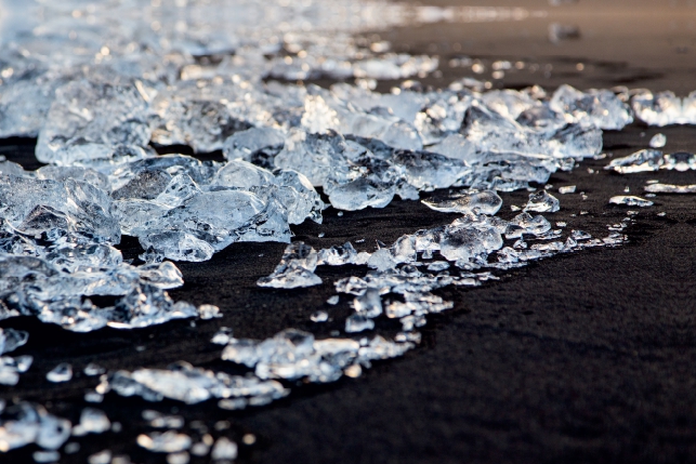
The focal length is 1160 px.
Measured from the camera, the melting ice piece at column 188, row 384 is 109.1 cm away.
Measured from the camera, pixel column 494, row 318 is 124.0 cm away.
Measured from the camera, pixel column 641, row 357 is 114.1 cm away.
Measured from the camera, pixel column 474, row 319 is 123.8 cm away.
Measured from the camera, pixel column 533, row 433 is 101.6 cm away.
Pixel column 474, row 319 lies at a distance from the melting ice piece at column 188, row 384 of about 33.4 cm.
